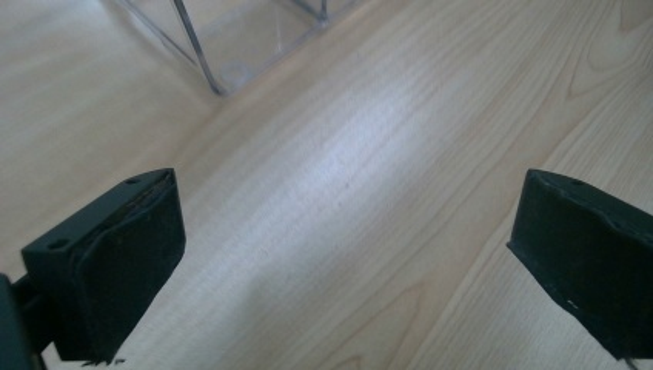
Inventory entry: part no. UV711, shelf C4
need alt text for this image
Open black gripper jaws over a pale wood-grain surface.
Pixel 99,350 — depth in centimetres? Reply in plain English.
About 6.1 centimeters from the camera.
Estimate the distance from the camera to the point at 231,47. Answer in centimetres. Reply in plain English.
It's 19.4 centimeters away.
What's the as-the-crow-flies distance from pixel 110,227 to the point at 231,47 in centimetres? Reply in plain English.
Close to 15.7 centimeters.
Which is nearest the camera out of pixel 274,33 and pixel 347,321? Reply in plain English.
The closer one is pixel 347,321.
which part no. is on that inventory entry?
Part no. UV711
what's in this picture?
Two dark gripper fingers are open above a light wood-grain surface, with part of a clear plastic object at the top edge.
